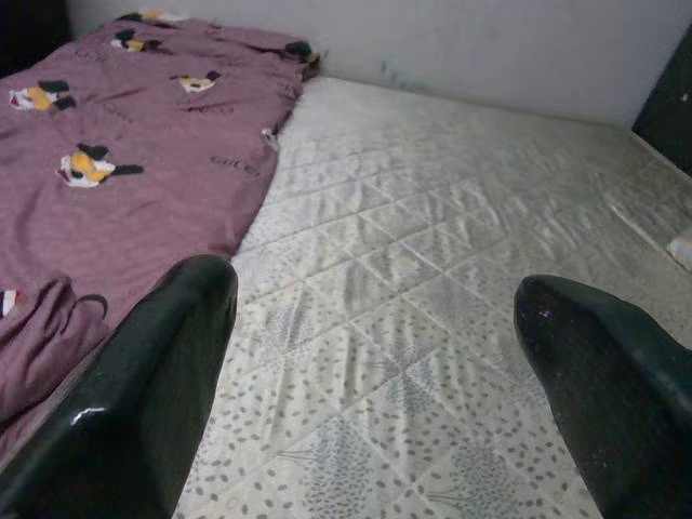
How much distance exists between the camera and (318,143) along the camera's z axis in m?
1.000

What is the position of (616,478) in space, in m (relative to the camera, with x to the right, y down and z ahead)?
(0.043, 0.035, 0.069)

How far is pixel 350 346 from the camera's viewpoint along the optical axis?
1.797 ft

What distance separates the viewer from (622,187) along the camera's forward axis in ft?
3.537

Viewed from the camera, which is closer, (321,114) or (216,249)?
(216,249)

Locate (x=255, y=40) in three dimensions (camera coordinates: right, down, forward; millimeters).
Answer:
(-264, -639, 1291)

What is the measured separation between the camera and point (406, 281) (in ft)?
2.178

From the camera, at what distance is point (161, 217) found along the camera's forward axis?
0.663 meters

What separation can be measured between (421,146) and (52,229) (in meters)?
0.790

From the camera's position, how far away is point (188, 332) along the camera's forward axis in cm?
7.3

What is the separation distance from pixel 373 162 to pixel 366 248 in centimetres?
31.9

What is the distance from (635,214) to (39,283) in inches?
43.07

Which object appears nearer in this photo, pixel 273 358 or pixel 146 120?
pixel 273 358

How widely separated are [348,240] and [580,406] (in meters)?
0.651

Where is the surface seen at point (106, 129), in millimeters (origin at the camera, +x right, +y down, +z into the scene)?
(-469, -253, 863)

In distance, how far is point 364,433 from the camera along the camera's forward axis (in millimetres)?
459

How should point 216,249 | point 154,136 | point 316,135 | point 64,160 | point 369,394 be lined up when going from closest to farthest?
point 369,394 < point 216,249 < point 64,160 < point 154,136 < point 316,135

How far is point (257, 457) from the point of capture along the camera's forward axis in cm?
42.3

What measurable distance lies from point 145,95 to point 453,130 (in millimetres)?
778

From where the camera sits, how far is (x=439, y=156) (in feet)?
3.443

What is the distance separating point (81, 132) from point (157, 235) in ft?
1.242

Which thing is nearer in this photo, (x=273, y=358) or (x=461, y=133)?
(x=273, y=358)

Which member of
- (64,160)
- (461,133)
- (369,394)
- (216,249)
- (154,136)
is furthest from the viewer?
(461,133)
